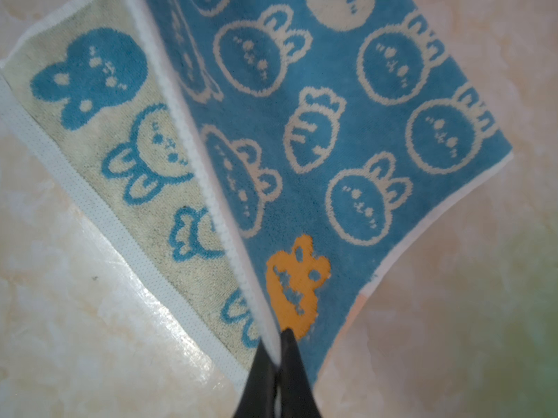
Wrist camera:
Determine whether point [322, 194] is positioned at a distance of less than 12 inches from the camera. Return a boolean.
true

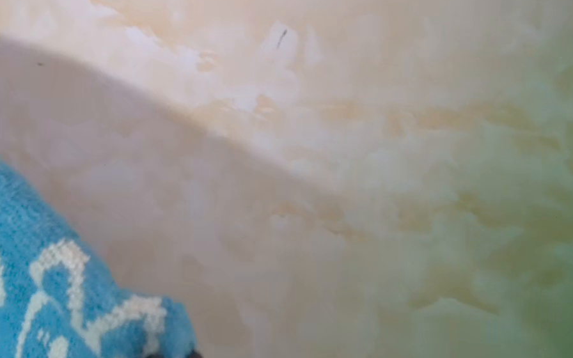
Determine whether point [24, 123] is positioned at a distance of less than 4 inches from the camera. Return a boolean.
false

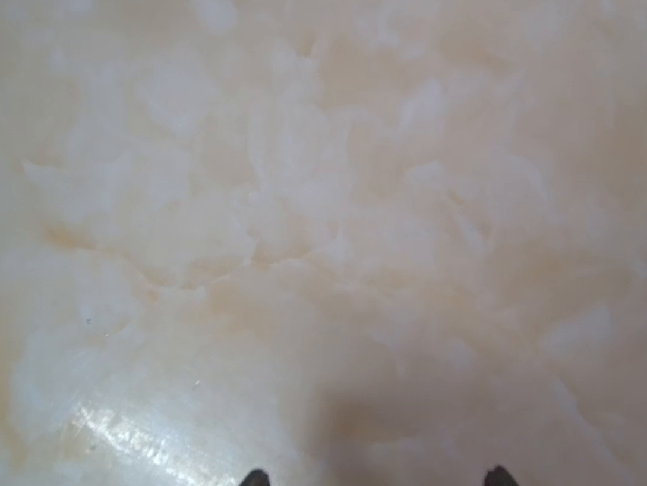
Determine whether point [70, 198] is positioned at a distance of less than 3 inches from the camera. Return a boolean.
false

